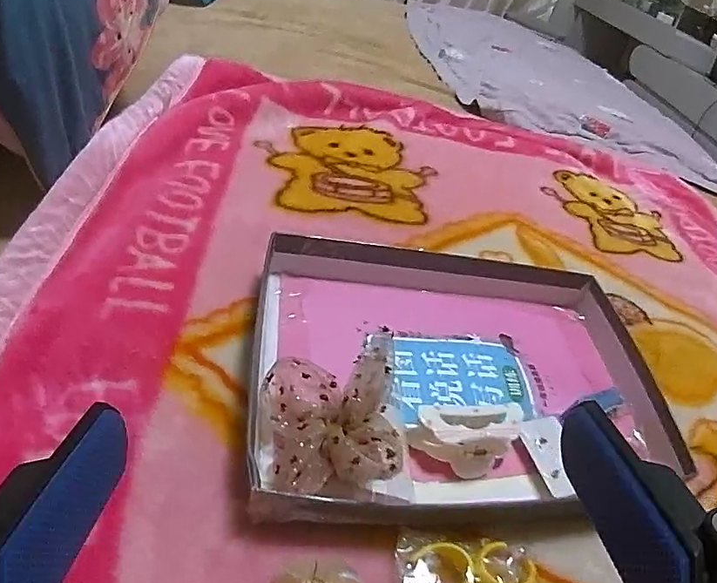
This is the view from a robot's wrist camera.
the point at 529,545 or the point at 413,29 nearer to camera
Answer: The point at 529,545.
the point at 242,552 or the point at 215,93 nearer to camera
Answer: The point at 242,552.
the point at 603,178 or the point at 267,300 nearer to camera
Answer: The point at 267,300.
